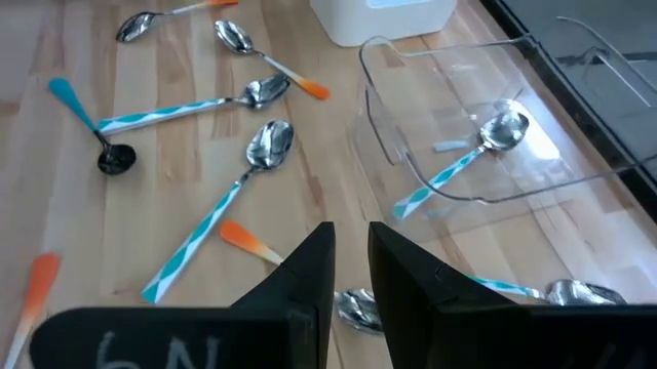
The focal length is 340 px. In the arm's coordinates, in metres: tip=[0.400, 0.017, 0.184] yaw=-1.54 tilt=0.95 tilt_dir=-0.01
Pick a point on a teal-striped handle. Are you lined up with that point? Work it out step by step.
Teal-striped handle: pixel (167, 275)
Spot straight below the gripper: (329, 335)
Error right in the picture ≈ -0.131 m
Error up in the picture ≈ 0.041 m
Picture right, in the arm's axes = (cos(yaw), sin(yaw)) = (cos(-1.54), sin(-1.54)) = (0.031, -1.000)
Picture up, in the arm's axes = (-sin(yaw), cos(yaw)) = (1.000, 0.031)
Move = error right × picture right + error up × picture up = -0.131 × (0.031, -1.000) + 0.041 × (1.000, 0.031) = (0.037, 0.132) m
Goal = tip + move = (0.400, 0.017) + (0.037, 0.132) = (0.437, 0.149) m
Distance to move = √(0.037² + 0.132²) = 0.137 m
Lined up (within 0.02 m)? 0.137 ≥ 0.02, so no
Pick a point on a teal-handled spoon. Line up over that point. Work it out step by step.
Teal-handled spoon: pixel (270, 145)
Spot straight below the gripper: (329, 335)
Error right in the picture ≈ -0.059 m
Error up in the picture ≈ 0.167 m
Picture right, in the arm's axes = (cos(yaw), sin(yaw)) = (cos(-1.54), sin(-1.54)) = (0.031, -1.000)
Picture up, in the arm's axes = (-sin(yaw), cos(yaw)) = (1.000, 0.031)
Move = error right × picture right + error up × picture up = -0.059 × (0.031, -1.000) + 0.167 × (1.000, 0.031) = (0.165, 0.064) m
Goal = tip + move = (0.400, 0.017) + (0.165, 0.064) = (0.565, 0.081) m
Distance to move = √(0.165² + 0.064²) = 0.177 m
Lined up already (within 0.02 m)? 0.177 ≥ 0.02, so no
